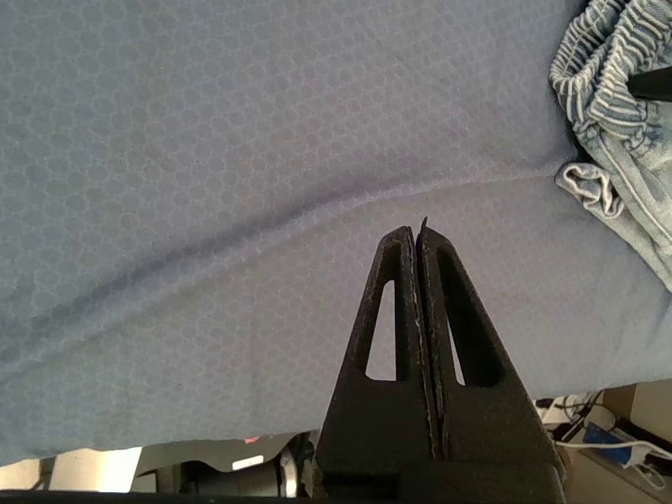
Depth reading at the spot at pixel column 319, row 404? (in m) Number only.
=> 0.283
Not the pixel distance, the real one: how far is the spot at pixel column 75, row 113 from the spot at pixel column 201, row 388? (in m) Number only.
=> 0.141
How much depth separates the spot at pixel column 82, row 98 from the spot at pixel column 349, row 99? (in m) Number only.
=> 0.049
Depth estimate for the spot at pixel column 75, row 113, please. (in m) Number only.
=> 0.184
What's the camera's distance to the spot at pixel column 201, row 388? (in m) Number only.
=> 0.243
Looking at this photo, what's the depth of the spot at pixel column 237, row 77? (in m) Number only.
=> 0.208
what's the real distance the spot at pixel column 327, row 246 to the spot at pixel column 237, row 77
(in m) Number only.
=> 0.091
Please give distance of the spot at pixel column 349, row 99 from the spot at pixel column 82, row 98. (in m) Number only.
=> 0.117
